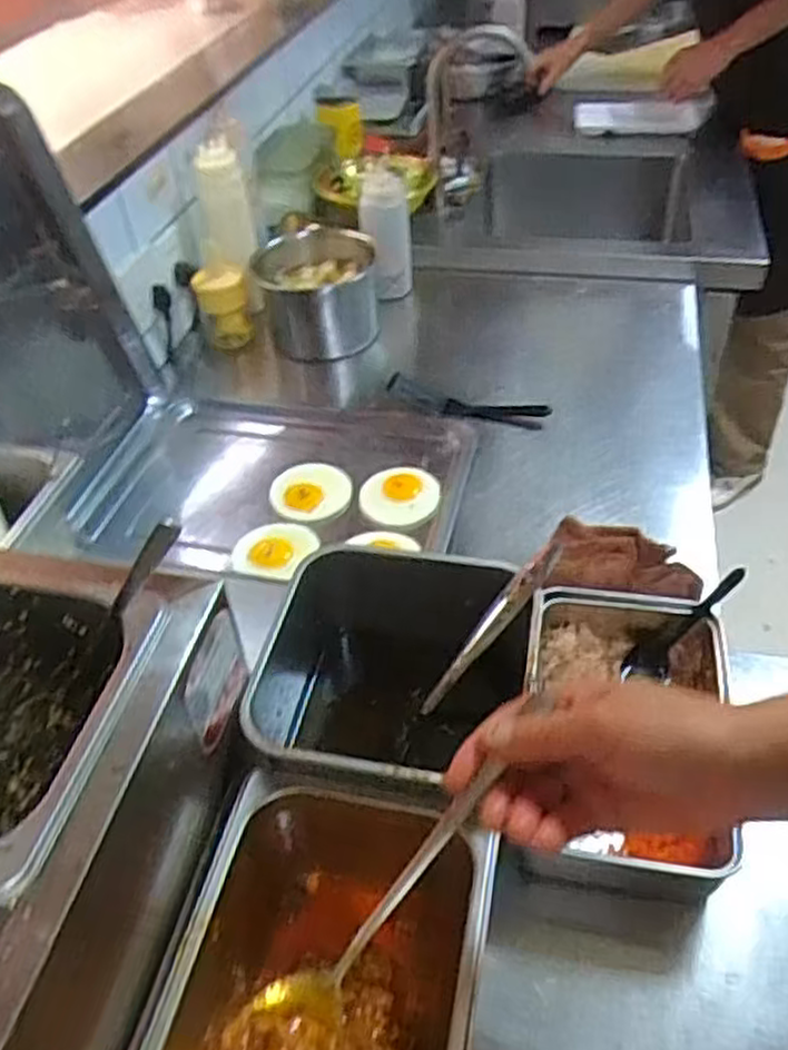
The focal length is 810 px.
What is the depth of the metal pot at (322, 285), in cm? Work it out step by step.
Opposite edges: (314, 224), (314, 363)
Physical size ≈ 19.3 cm
Size in pixels = 363 − 224 = 139 px
Depth = focal length × physical size ÷ size in pixels = 810 × 19.3 ÷ 139 = 112.5 cm
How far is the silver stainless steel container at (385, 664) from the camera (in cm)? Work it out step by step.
Opposite edges: (266, 640), (524, 686)
Physical size ≈ 18.6 cm
Size in pixels = √((524 − 266)² + (686 − 640)²) = 262 px
Depth = focal length × physical size ÷ size in pixels = 810 × 18.6 ÷ 262 = 57.5 cm
